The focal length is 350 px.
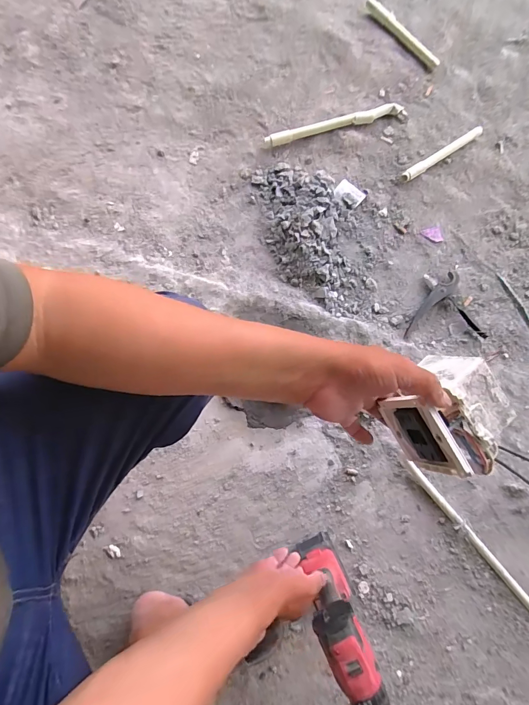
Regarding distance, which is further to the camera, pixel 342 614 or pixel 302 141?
pixel 302 141

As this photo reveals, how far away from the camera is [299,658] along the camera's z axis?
0.618 m

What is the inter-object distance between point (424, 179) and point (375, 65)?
299 millimetres

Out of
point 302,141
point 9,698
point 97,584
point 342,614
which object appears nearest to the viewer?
point 9,698

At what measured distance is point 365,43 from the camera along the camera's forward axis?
81.5 cm

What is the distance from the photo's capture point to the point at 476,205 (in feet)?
2.595

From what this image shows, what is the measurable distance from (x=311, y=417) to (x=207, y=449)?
0.712ft

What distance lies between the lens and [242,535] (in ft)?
2.162

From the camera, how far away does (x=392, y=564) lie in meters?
0.653

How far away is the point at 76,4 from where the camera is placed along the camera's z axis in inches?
34.58

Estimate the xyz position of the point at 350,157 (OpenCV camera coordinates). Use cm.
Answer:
(19.8, -44.5, 79.8)

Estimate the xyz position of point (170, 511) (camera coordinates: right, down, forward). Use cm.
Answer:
(-17.7, 30.1, 66.1)

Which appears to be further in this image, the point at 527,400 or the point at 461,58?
the point at 461,58

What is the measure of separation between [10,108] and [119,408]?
950 mm

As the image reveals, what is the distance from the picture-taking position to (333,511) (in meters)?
0.670

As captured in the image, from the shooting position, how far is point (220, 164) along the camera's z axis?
810 mm

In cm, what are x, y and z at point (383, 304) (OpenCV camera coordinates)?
(25.8, -10.4, 75.5)

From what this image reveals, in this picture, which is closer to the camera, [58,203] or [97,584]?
[97,584]

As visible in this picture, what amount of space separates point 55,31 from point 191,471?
3.681 feet

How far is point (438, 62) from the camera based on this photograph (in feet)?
2.639

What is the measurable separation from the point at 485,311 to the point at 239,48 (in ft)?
2.714

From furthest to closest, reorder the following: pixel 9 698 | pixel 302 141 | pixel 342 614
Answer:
1. pixel 302 141
2. pixel 342 614
3. pixel 9 698

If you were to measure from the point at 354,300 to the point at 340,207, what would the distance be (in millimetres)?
209
